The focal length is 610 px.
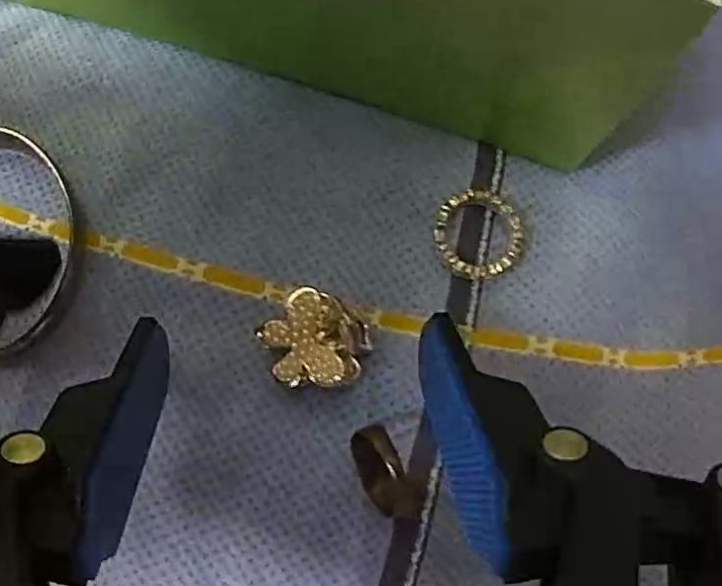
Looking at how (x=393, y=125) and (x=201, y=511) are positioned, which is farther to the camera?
(x=393, y=125)

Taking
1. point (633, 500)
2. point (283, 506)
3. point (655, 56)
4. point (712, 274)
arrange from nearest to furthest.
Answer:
1. point (633, 500)
2. point (655, 56)
3. point (283, 506)
4. point (712, 274)

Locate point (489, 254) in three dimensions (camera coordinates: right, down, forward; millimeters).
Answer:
(31, -9, 147)

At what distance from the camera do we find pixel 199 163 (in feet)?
0.47

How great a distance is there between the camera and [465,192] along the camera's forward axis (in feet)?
0.49

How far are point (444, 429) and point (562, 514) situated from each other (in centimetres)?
3.4

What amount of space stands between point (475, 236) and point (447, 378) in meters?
0.05

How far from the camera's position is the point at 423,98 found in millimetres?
142

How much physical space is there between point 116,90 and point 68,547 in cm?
12.2

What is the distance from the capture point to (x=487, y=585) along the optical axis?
0.12 metres

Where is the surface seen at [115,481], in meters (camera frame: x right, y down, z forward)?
(-0.035, 0.029, 0.082)

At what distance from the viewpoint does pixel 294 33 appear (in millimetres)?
131

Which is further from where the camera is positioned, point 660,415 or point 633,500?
point 660,415

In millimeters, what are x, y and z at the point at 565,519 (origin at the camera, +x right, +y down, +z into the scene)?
(27, 30, 72)

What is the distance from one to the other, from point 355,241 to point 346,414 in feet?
0.13

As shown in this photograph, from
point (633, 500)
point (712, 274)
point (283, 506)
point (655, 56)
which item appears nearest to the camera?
point (633, 500)

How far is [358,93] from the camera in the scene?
0.15 m

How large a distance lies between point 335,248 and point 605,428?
7.9 centimetres

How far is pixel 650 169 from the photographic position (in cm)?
15.6

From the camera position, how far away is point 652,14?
0.09 m

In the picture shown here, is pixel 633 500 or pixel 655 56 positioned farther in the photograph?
pixel 655 56

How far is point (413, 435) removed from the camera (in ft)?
0.44

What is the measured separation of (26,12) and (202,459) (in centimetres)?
13.7
